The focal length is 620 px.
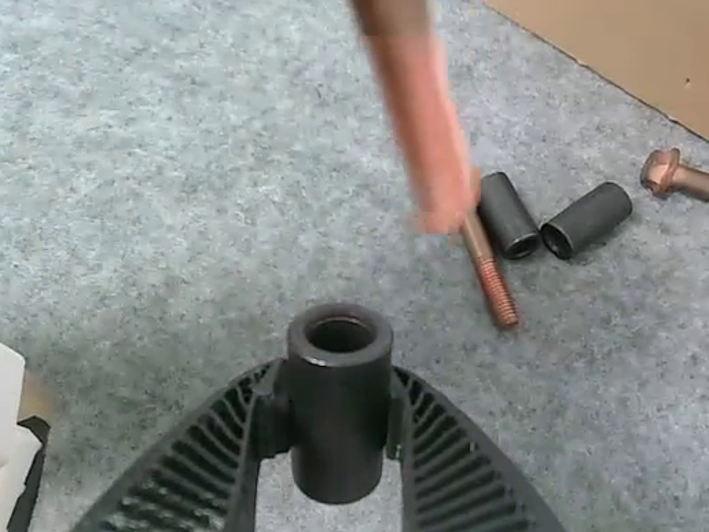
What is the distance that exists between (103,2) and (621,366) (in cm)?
32.0

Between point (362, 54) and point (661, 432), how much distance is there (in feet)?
0.713

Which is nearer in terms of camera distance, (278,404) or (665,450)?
(278,404)

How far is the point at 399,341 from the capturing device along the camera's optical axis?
24.6cm

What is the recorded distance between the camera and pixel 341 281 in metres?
0.260

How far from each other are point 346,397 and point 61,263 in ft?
0.671

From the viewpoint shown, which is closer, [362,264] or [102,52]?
[362,264]

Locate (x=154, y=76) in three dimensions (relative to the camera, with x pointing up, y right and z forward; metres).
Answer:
(0.096, -0.101, 0.318)

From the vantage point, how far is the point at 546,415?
0.230 metres

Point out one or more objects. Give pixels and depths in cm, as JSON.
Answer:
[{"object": "sleeve", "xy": [338, 436], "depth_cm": 11.7}]

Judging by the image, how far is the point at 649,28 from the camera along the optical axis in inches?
10.25

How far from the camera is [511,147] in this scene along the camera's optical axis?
0.284m

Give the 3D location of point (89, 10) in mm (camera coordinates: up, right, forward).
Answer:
(139, -144, 343)

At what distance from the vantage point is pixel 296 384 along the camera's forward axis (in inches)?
4.48

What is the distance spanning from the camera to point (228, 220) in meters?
0.276

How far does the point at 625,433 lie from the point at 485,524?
0.161m

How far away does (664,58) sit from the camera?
265 millimetres

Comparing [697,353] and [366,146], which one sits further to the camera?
[366,146]
